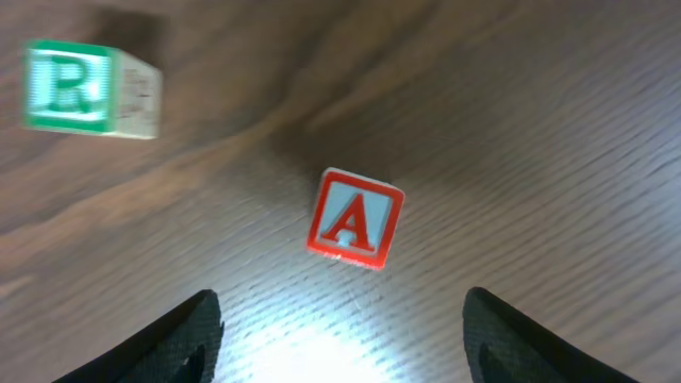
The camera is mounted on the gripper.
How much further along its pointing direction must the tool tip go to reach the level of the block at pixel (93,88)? 4.9 centimeters
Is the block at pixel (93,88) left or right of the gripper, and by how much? left by 8.4 centimeters
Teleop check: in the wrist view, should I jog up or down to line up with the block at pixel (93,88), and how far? up by 5.4 centimeters
